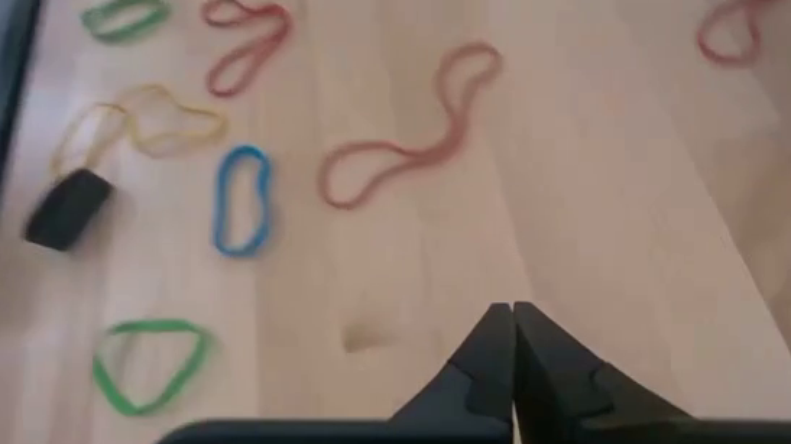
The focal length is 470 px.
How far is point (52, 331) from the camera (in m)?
0.266
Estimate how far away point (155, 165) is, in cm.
30.0
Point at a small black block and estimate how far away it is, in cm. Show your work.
Pixel: (68, 207)
Edges: (41, 245), (93, 173)
Apparent size = √((93 - 41)² + (245 - 173)²) = 89 px
Real size ≈ 5.1 cm
Distance = focal length × real size / apparent size = 470 × 5.1 / 89 = 26.9 cm
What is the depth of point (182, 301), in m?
0.256
